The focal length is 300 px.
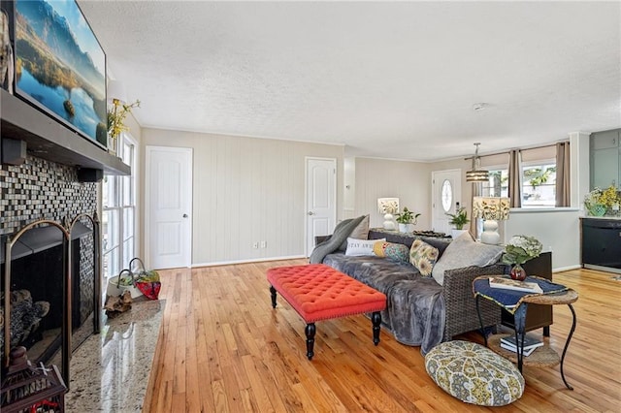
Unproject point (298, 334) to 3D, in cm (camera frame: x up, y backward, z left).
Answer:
(-113, -260, 11)

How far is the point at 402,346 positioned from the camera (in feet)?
7.93

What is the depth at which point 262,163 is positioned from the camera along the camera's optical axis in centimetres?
557

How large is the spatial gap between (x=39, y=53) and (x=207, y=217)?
4.18 meters

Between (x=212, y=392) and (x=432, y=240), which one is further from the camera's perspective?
(x=432, y=240)

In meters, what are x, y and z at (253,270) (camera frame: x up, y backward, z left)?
(-1.06, -4.89, 0.94)

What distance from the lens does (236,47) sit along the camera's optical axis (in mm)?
2312

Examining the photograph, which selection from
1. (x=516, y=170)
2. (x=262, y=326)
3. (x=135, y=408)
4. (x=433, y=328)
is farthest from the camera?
(x=516, y=170)

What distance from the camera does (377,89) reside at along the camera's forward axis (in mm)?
3186

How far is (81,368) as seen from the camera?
1.64 meters

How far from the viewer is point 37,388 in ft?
3.47

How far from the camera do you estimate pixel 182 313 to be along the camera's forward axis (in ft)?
10.1

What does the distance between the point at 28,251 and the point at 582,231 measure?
7126 millimetres

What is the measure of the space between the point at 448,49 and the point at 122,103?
270 centimetres

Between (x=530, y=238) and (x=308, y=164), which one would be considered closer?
(x=530, y=238)

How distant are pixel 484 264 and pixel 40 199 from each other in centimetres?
295

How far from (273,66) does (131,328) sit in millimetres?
2407

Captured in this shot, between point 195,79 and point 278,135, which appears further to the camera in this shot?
point 278,135

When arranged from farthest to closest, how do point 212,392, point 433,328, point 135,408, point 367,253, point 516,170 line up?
point 516,170 > point 367,253 > point 433,328 > point 212,392 > point 135,408

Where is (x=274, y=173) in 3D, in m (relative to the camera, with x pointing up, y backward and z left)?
(0.64, -5.65, 0.69)

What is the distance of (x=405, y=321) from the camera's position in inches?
97.0

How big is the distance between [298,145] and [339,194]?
1324 millimetres

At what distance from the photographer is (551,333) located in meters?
2.66
